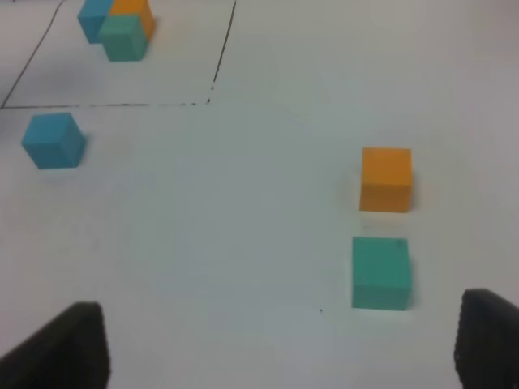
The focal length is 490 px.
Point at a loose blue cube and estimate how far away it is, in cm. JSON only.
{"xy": [53, 139], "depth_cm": 47.6}
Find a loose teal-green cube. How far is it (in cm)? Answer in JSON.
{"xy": [380, 272], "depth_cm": 35.8}
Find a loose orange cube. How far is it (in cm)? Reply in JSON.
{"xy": [386, 177], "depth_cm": 40.8}
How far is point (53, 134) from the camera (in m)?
0.480
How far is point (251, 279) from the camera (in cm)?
40.3
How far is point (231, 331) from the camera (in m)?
0.377
